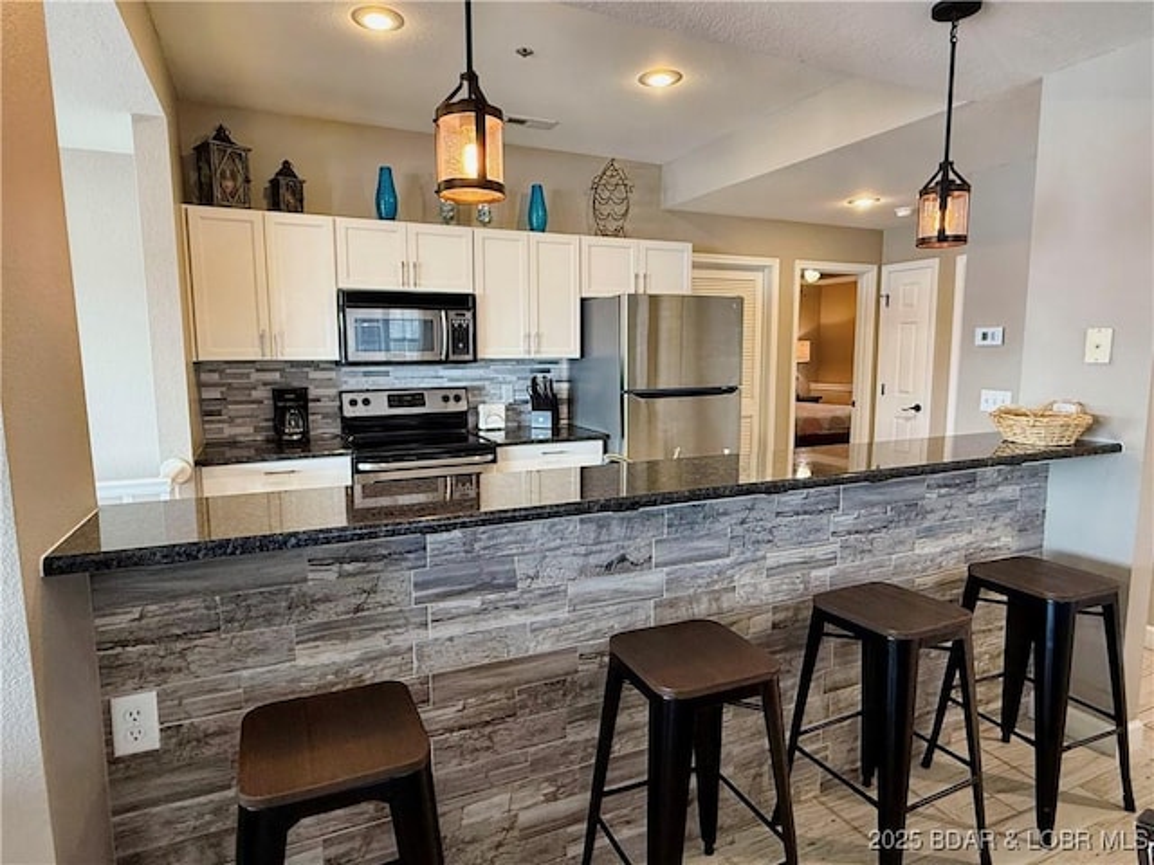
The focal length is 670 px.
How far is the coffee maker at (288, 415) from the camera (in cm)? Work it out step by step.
Opposite edges: (290, 387), (291, 443)
Physical size ≈ 30.0 cm
Size in pixels = √((291 − 290)² + (443 − 387)²) = 56 px
Depth = focal length × physical size / size in pixels = 670 × 30.0 / 56 = 358.9 cm
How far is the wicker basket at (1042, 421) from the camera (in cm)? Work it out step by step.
Opposite edges: (992, 424), (1095, 420)
Physical size ≈ 35.1 cm
Size in pixels = √((1095 − 992)² + (424 − 420)²) = 103 px
Depth = focal length × physical size / size in pixels = 670 × 35.1 / 103 = 228.3 cm
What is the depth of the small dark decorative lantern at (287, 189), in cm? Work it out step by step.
Opposite edges: (285, 159), (285, 212)
Physical size ≈ 27.2 cm
Size in pixels = 212 − 159 = 53 px
Depth = focal length × physical size / size in pixels = 670 × 27.2 / 53 = 343.8 cm
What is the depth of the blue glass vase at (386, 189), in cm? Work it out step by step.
Opposite edges: (386, 165), (386, 220)
Physical size ≈ 30.2 cm
Size in pixels = 220 − 165 = 55 px
Depth = focal length × physical size / size in pixels = 670 × 30.2 / 55 = 367.9 cm
